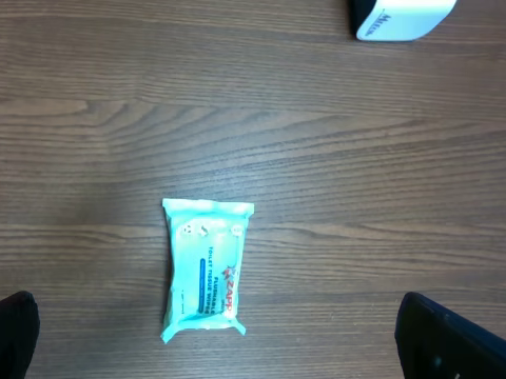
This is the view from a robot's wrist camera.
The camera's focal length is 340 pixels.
Tell me the sideways offset of the white scanner relative to the end effector. Give it in millimetres. Digits only. Use signs: + is right.
Answer: +187
What's the forward offset of the teal pouch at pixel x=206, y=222 from the fingertips along the tool axis (millimetres)? Digits only.
Answer: 208
To aim straight at the white scanner, how far up or down in the tool frame should the gripper travel (millimetres)? Digits only. Positive means down.
Answer: -76
Work out how far the white scanner is from the camera's viewpoint. Give it in millimetres. Digits only.
Answer: 355
distance left right from fingers to the teal pouch (millimetres)? Digits only. Count right as positive.
Answer: -6
